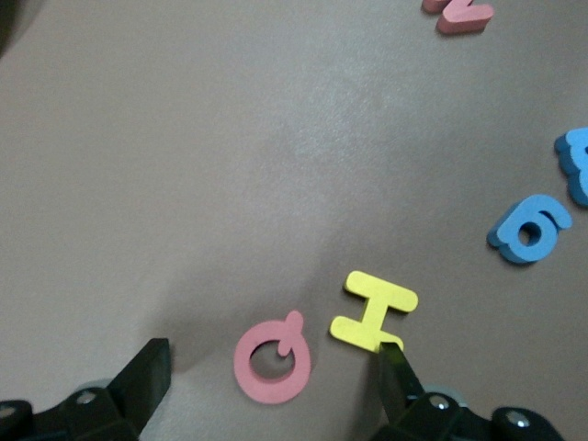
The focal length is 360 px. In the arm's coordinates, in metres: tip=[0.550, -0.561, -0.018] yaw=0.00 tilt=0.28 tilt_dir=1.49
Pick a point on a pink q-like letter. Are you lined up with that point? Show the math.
Pink q-like letter: at (271, 358)
Going straight down, the gripper lands at: (274, 359)
Error right in the image ≈ 0.000 m
Error up in the image ≈ 0.002 m
Image right, in the arm's axes = (cos(yaw), sin(yaw)) = (cos(0.00), sin(0.00)) = (1.000, 0.000)
Image up, in the arm's axes = (-sin(yaw), cos(yaw)) = (0.000, 1.000)
Move = error right · image right + error up · image up = 0.000 · (1.000, 0.000) + 0.002 · (0.000, 1.000) = (0.000, 0.002) m
Target = tip + move = (0.550, -0.561) + (0.000, 0.002) = (0.550, -0.559) m
Distance to move = √(0.000² + 0.002²) = 0.002 m
Lined up (within 0.02 m)? 0.002 < 0.02, so yes
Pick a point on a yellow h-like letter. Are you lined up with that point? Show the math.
Yellow h-like letter: at (374, 311)
Going straight down, the gripper lands at: (274, 359)
Error right in the image ≈ 0.043 m
Error up in the image ≈ 0.021 m
Image right, in the arm's axes = (cos(yaw), sin(yaw)) = (cos(0.00), sin(0.00)) = (1.000, 0.000)
Image up, in the arm's axes = (-sin(yaw), cos(yaw)) = (0.000, 1.000)
Move = error right · image right + error up · image up = 0.043 · (1.000, 0.000) + 0.021 · (0.000, 1.000) = (0.043, 0.021) m
Target = tip + move = (0.550, -0.561) + (0.043, 0.021) = (0.593, -0.540) m
Distance to move = √(0.043² + 0.021²) = 0.048 m
Lined up (within 0.02 m)? 0.048 ≥ 0.02, so no
